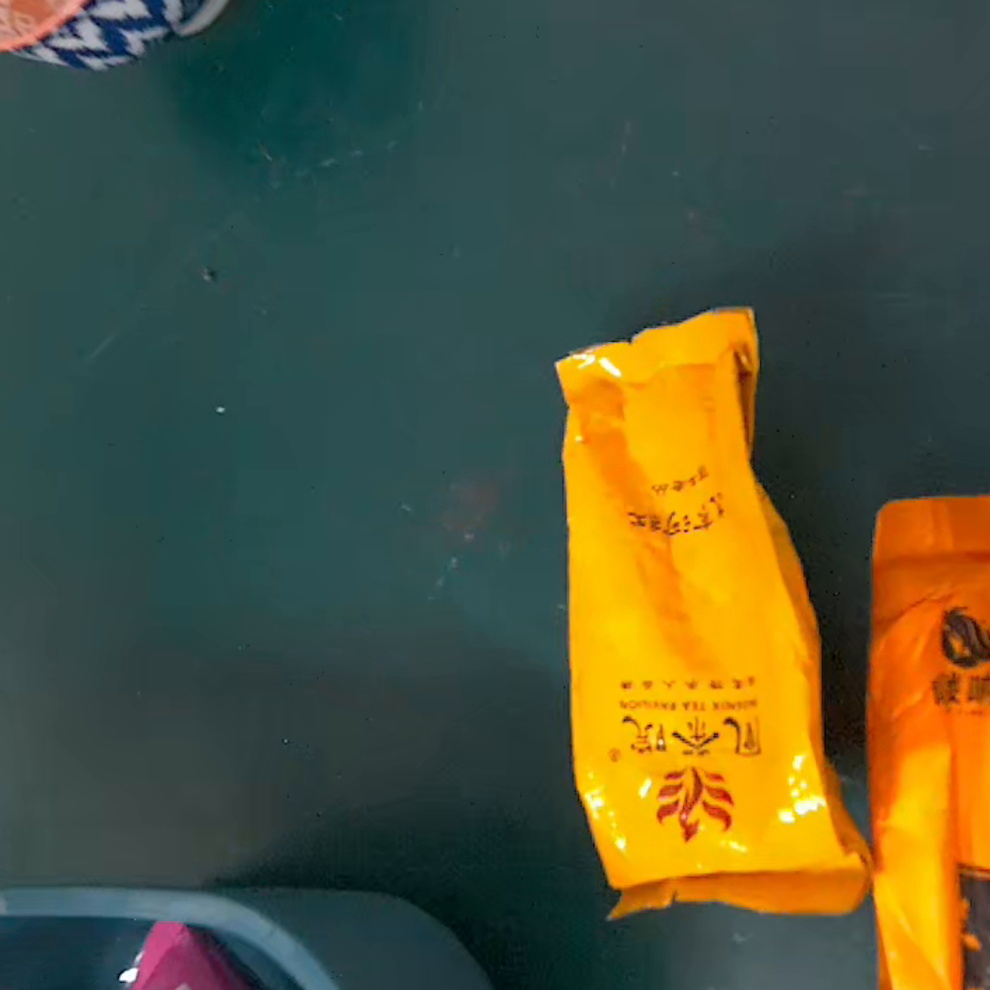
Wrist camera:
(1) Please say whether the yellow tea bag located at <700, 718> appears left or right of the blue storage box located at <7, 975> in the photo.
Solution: right
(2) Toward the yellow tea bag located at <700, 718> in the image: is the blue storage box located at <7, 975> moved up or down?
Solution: up
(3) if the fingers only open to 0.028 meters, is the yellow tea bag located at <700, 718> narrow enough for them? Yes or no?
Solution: No
